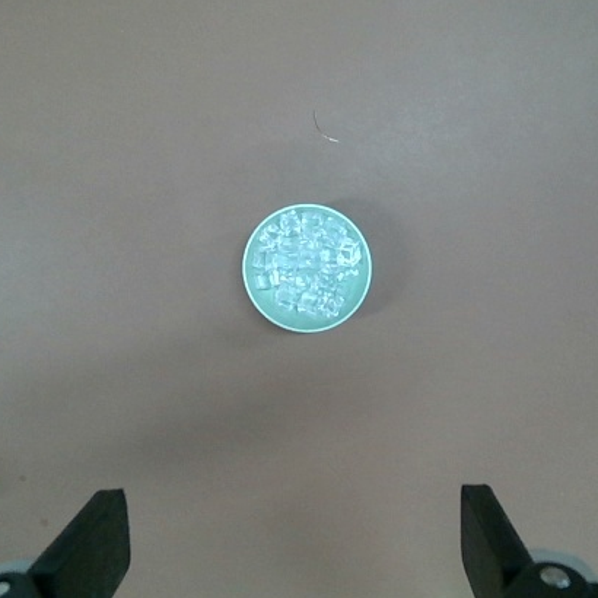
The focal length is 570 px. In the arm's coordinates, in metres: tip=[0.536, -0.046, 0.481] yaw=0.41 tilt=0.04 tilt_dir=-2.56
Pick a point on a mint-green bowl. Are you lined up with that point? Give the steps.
Mint-green bowl: pixel (295, 321)
Spot straight below the gripper: (335, 295)
Offset right in the picture ≈ -0.043 m
Offset up in the picture ≈ -0.027 m
Picture right, in the arm's axes = (cos(yaw), sin(yaw)) = (cos(0.41), sin(0.41)) = (0.917, 0.399)
Picture up, in the arm's axes = (-sin(yaw), cos(yaw)) = (-0.399, 0.917)
Move = offset right × picture right + offset up × picture up = -0.043 × (0.917, 0.399) + (-0.027) × (-0.399, 0.917) = (-0.029, -0.042) m
Target = tip + move = (0.536, -0.046) + (-0.029, -0.042) = (0.507, -0.088) m
Distance to move = √((-0.029)² + (-0.042)²) = 0.051 m
Lined up (within 0.02 m)? 0.051 ≥ 0.02, so no
